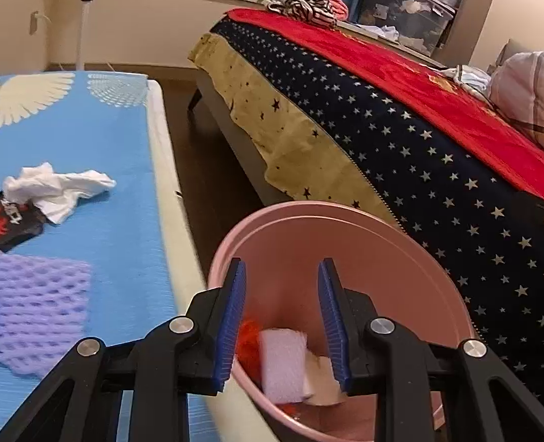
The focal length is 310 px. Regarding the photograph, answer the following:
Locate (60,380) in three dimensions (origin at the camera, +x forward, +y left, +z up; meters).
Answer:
(0.055, 0.050, -0.040)

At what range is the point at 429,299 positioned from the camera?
0.30 metres

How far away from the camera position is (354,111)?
387mm

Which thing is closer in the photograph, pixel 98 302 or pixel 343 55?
pixel 98 302

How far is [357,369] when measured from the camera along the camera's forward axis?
66mm

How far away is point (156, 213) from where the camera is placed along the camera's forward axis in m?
0.24

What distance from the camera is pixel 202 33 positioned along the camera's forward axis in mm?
1315

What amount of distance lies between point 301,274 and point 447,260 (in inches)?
6.78

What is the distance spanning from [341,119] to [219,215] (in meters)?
0.53

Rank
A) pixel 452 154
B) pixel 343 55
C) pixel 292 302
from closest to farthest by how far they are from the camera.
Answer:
pixel 452 154 → pixel 292 302 → pixel 343 55

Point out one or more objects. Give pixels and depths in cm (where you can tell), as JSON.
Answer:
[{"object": "black-and-red wrapper", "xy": [5, 223]}, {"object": "pink bin", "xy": [324, 233], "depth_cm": 34.8}, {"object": "purple foam net", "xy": [30, 294]}, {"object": "table", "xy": [106, 142], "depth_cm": 29.7}, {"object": "white bubble wrap", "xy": [281, 358], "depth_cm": 34.3}, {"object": "crumpled white tissue", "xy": [53, 185], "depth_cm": 20.6}]

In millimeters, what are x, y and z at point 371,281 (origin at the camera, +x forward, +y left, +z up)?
(357, -119, -74)

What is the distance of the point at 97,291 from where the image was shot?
179mm

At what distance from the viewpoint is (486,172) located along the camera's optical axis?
25.3 cm

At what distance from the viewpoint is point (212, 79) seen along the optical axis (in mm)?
891

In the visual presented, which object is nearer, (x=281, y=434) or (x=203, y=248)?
(x=281, y=434)

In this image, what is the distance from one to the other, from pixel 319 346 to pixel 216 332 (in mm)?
413

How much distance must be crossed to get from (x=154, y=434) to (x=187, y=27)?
5.250 ft
